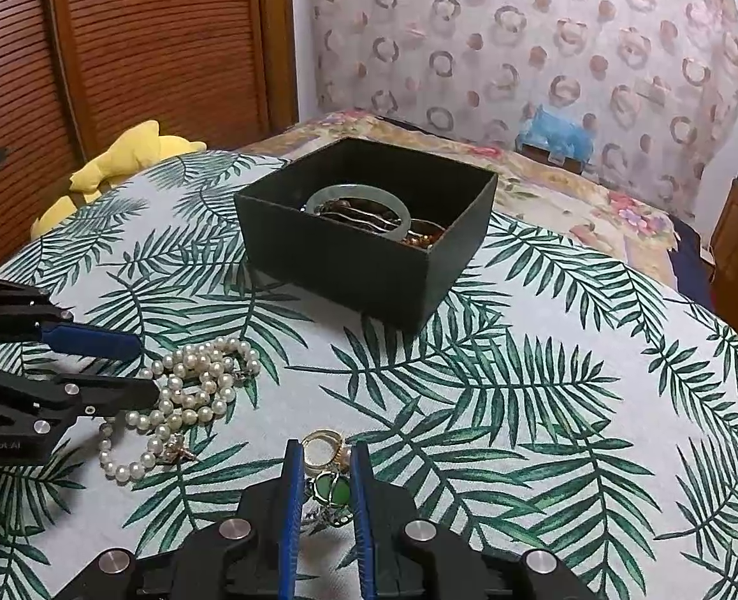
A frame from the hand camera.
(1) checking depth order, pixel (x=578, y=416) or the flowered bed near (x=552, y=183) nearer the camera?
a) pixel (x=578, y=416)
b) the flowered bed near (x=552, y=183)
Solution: a)
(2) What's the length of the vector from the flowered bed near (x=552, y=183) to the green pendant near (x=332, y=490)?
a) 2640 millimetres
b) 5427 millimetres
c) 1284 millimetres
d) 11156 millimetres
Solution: c)
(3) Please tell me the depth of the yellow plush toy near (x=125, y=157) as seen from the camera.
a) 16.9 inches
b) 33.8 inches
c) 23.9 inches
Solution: c)
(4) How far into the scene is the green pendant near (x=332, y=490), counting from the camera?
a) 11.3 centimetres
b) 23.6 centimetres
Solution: a)
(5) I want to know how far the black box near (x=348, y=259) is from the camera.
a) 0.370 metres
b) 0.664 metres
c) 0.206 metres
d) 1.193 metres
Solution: c)
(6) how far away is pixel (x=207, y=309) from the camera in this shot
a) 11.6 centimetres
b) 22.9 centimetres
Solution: b)
